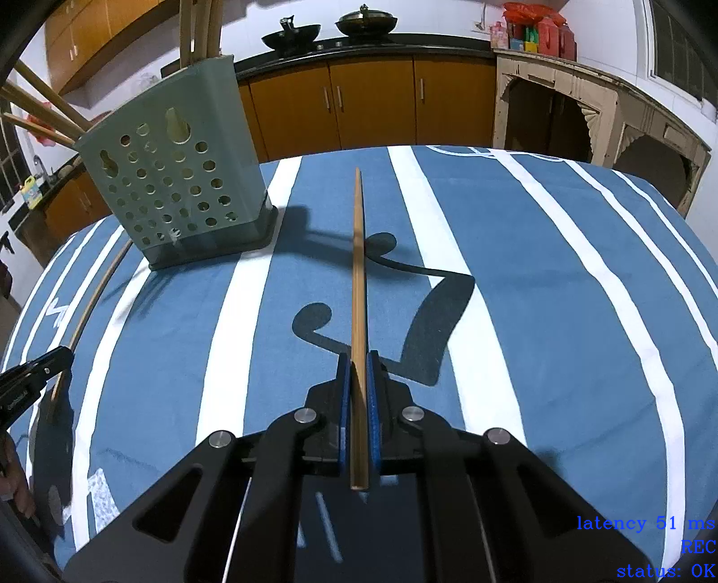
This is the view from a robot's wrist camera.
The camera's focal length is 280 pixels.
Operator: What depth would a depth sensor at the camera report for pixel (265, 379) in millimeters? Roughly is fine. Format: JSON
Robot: {"estimate_mm": 132}
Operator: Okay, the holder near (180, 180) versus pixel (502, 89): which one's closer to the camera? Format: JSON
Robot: {"estimate": "holder near (180, 180)"}
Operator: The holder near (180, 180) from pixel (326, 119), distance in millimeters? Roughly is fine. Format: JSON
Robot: {"estimate_mm": 1242}
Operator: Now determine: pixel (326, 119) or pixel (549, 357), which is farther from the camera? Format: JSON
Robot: {"estimate": "pixel (326, 119)"}
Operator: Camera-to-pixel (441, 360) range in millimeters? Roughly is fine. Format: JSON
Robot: {"estimate_mm": 131}
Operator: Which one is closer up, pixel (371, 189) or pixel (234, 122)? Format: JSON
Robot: {"estimate": "pixel (234, 122)"}
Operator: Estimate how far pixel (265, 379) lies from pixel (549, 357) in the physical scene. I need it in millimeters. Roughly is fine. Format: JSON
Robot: {"estimate_mm": 152}
